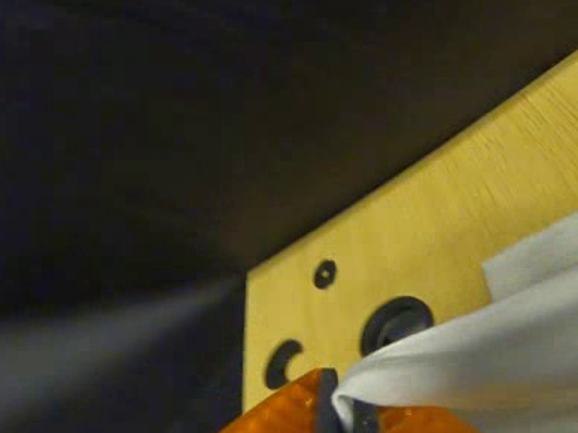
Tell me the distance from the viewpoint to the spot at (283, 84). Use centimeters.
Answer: 24.5 centimeters, roughly.
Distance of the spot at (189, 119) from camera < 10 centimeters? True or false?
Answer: false
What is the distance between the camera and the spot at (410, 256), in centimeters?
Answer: 30.7 centimeters, roughly.
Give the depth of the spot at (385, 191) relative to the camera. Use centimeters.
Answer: Roughly 36.4 centimeters from the viewpoint.
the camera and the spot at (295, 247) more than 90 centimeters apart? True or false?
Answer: false
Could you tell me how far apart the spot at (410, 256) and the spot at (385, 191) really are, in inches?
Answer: 3.0 inches or so.
